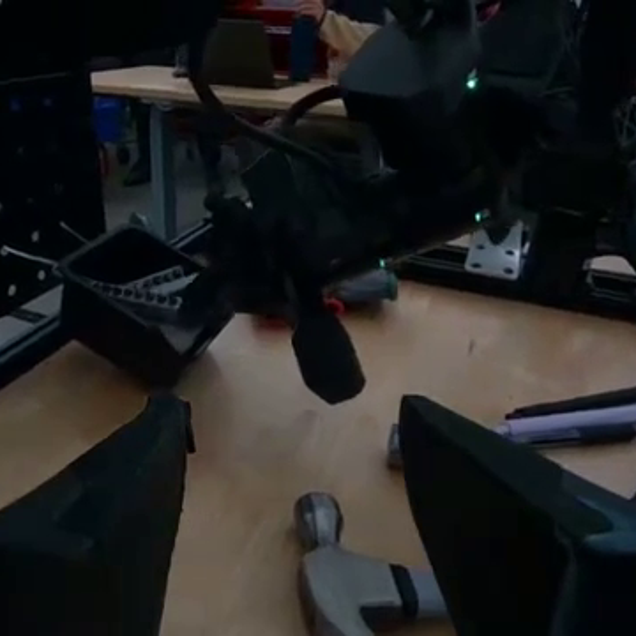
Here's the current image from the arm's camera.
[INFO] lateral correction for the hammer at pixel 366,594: Right
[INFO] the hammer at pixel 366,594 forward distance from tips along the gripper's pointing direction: 0.099 meters
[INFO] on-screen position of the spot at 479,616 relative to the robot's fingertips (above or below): Below
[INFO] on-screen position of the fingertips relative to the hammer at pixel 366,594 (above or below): Above
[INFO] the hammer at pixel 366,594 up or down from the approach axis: Down
